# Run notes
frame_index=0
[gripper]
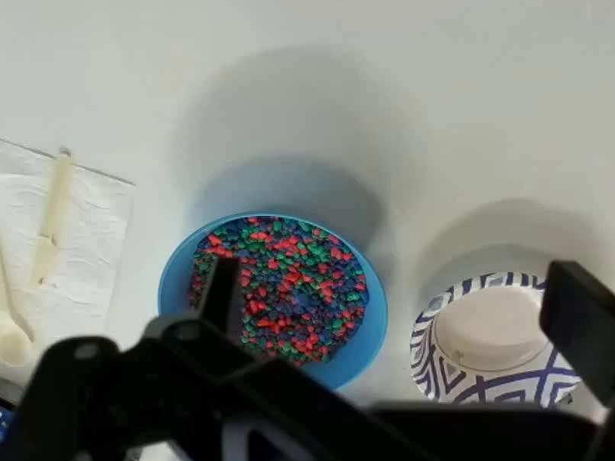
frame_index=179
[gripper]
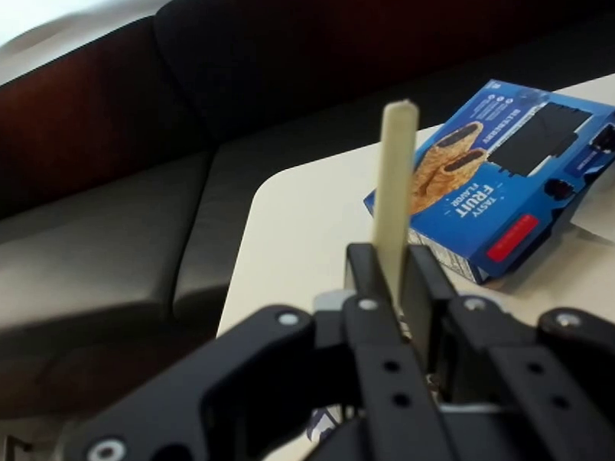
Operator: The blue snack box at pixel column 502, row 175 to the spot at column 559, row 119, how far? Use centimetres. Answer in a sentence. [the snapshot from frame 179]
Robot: They're about 7.8 centimetres apart.
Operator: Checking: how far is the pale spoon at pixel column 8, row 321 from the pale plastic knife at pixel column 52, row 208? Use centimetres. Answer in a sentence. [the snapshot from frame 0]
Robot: My estimate is 13.2 centimetres.
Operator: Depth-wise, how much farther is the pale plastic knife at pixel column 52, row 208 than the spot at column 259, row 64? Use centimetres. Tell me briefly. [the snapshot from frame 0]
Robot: About 6.1 centimetres.
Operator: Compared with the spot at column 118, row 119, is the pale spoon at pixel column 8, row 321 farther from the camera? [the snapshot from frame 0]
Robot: yes
